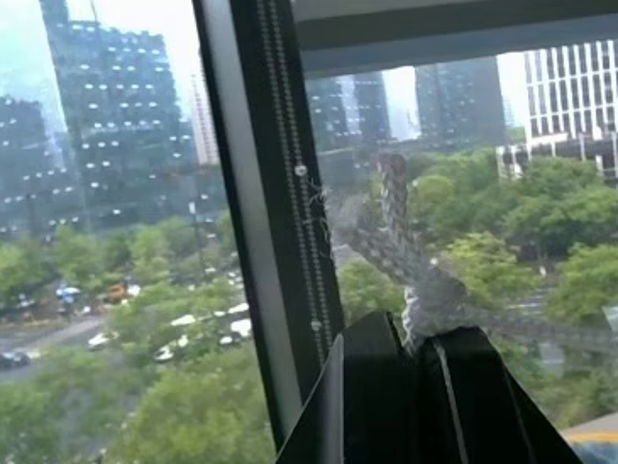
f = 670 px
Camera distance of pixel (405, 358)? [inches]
3.1 inches.

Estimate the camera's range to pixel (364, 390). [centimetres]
7.3 centimetres.

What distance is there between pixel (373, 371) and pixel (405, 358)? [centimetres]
0.5 centimetres.

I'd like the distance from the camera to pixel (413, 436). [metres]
0.067 metres.

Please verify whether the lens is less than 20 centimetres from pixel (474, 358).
Yes.

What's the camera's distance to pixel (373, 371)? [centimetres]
7.5 centimetres.

